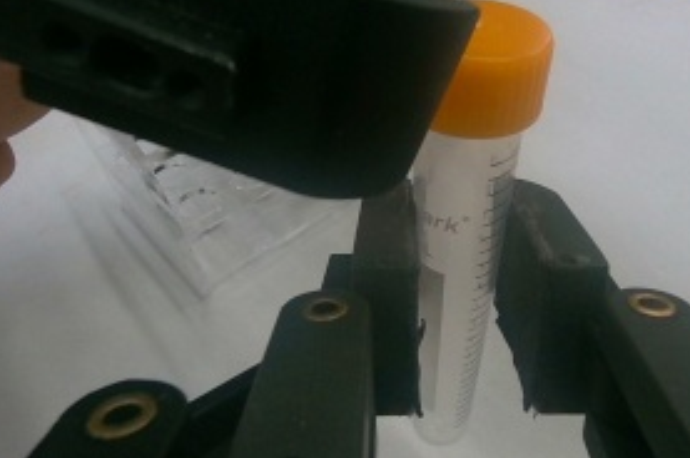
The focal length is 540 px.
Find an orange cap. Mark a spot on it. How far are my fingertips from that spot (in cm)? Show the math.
Where the fingertips would meet: pixel (460, 263), depth ≈ 11.2 cm
Orange cap: pixel (494, 98), depth ≈ 6.9 cm
Forward = object depth - fingertip depth = 6.9 - 11.2 = -4.3 cm
Right of the fingertips ≈ 0.1 cm
Down from the fingertips ≈ -2.3 cm
Straight-line distance = sqrt(forward^2 + right^2 + down^2) = sqrt((-4.3)^2 + 0.1^2 + (-2.3)^2) = 4.9 cm
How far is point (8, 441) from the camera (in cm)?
17.9
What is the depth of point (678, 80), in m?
0.316
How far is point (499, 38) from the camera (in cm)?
6.8
